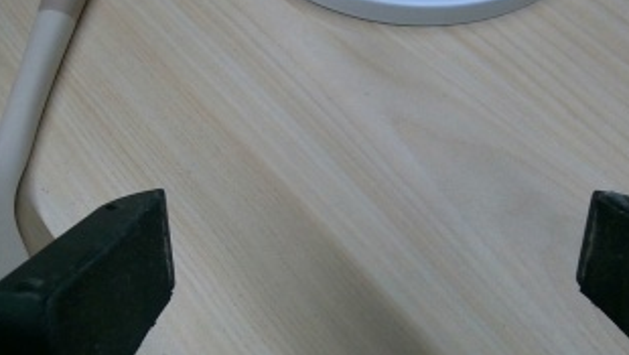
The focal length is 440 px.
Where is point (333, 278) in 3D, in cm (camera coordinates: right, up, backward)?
(0.8, -3.8, -16.7)

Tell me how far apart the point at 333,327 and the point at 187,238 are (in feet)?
0.217

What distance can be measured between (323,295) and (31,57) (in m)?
0.163

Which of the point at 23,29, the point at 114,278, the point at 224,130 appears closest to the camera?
the point at 114,278

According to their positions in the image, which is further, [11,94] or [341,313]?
[11,94]

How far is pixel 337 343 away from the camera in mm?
159

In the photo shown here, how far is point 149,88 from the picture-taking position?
198mm

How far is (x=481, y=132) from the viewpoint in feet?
0.597

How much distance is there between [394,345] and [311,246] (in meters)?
0.047

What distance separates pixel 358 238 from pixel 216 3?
0.130m

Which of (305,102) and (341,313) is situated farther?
(305,102)

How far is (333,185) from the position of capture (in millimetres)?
179

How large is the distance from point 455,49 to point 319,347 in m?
0.139

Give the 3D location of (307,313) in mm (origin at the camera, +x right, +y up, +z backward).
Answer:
(-2, -50, -163)

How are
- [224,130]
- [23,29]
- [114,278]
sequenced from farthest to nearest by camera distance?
[23,29]
[224,130]
[114,278]

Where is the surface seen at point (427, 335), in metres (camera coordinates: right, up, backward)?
(0.041, -0.057, -0.158)

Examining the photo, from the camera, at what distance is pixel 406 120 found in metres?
0.186

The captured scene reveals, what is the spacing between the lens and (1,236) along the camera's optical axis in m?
0.180

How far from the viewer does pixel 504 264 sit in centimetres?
16.4

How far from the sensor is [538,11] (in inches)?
7.87

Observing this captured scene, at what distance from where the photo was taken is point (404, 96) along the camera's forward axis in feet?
0.622

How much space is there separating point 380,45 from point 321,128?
0.160 ft

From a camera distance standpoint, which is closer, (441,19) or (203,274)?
(203,274)
